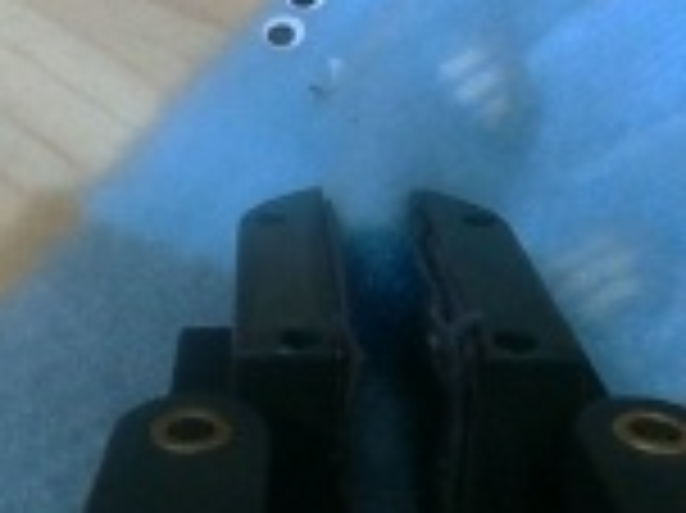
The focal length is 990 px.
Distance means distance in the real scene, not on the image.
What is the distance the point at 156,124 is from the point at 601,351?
0.060 metres

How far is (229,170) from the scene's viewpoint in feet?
0.349

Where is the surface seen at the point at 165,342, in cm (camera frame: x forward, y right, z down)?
(9.6, -1.7, 0.8)

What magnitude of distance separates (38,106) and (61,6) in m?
0.016

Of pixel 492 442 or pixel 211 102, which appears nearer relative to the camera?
pixel 492 442

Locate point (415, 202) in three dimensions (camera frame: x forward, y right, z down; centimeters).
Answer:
(10.1, 0.7, -0.6)

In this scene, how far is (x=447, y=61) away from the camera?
0.110m

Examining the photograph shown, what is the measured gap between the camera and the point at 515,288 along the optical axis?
0.278ft

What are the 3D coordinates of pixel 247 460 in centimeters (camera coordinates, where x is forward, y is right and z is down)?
(6.7, -0.7, 1.4)

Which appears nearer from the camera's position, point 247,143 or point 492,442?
point 492,442

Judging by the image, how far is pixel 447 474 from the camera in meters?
0.079

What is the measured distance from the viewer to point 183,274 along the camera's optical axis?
0.325ft

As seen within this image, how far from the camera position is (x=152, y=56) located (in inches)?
5.16

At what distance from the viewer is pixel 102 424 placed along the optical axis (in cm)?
9.3

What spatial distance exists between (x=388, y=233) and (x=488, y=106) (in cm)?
1.9

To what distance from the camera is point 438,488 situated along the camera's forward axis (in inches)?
3.23

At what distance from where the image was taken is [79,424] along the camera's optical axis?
9.3 cm

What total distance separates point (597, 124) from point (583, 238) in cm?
1.6

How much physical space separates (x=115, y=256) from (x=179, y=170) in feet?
0.044
